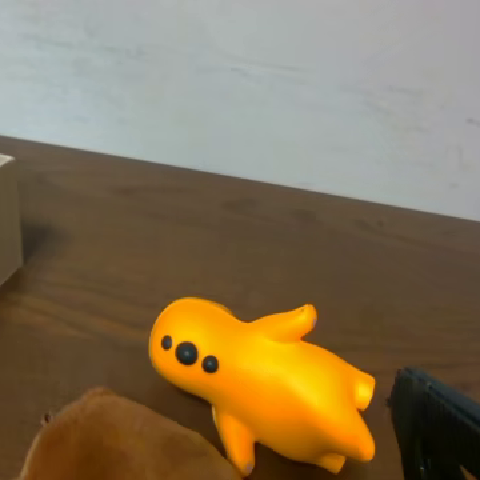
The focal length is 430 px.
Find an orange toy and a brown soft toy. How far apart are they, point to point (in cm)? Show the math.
Orange toy: pixel (287, 394), depth ≈ 23.5 cm
Brown soft toy: pixel (106, 440), depth ≈ 19.5 cm
Gap in the image plane ≈ 9.2 cm
Depth gap = 23.5 - 19.5 = 4.0 cm
Straight-line distance = √(gap in the image plane² + depth gap²) = √(9.2² + 4.0²) = 10.0 cm
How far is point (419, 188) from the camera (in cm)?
59.0
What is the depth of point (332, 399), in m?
0.229
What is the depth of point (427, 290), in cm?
44.3
